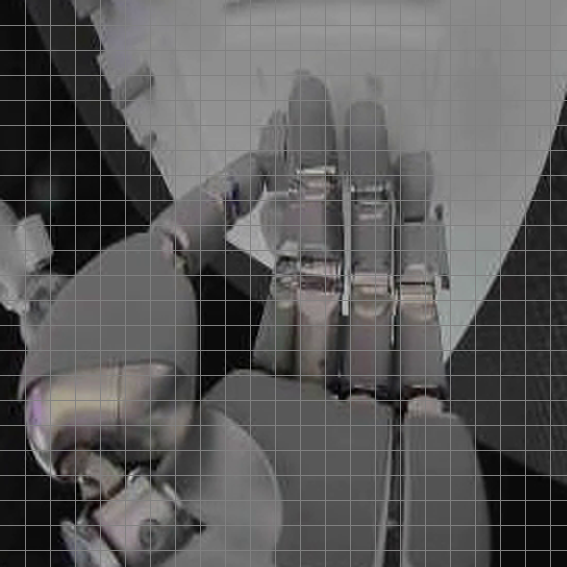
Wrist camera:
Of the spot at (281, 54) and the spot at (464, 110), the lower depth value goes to the spot at (464, 110).
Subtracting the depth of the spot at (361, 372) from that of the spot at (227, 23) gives 3.3cm.
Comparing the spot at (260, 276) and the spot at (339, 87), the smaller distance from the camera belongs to the spot at (339, 87).
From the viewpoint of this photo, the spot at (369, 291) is 9.7cm away.
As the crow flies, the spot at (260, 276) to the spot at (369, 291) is 28.0cm.
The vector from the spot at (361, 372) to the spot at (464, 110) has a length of 9.0cm.
